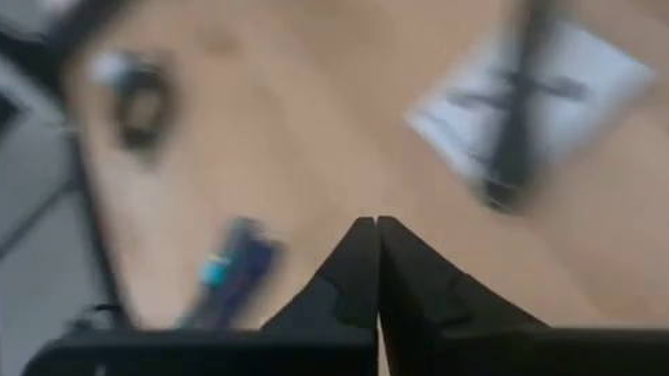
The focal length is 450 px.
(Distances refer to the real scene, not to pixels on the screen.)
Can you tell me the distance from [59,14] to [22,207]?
26.4 centimetres

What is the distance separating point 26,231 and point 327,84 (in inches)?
17.91

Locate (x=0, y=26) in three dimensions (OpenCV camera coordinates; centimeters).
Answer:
(-40.7, -19.7, 53.3)

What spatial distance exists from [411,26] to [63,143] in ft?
1.565

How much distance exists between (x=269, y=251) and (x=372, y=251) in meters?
0.299

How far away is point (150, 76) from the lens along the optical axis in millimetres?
512

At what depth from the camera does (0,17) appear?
1.745 feet

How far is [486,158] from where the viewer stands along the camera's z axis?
284 mm

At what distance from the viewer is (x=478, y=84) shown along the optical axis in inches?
11.89

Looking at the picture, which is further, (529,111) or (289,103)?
(289,103)

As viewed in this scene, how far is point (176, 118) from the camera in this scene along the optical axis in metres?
0.480

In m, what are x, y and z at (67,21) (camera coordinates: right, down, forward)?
(-0.361, -0.226, 0.593)

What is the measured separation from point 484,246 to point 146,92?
0.411 meters

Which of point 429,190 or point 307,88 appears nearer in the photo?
point 429,190

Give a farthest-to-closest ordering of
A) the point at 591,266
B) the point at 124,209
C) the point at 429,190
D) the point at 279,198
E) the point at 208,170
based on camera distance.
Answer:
the point at 124,209, the point at 208,170, the point at 279,198, the point at 429,190, the point at 591,266

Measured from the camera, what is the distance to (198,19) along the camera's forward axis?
50.5 centimetres

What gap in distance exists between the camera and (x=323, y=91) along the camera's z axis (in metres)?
0.387

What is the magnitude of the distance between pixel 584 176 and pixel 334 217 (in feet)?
0.572

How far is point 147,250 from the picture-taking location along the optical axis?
449 mm

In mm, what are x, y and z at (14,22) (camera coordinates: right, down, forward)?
(-399, -206, 544)

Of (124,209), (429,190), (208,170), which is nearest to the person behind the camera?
(429,190)

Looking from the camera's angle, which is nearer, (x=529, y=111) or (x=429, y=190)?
(x=529, y=111)

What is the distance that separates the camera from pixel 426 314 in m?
0.068
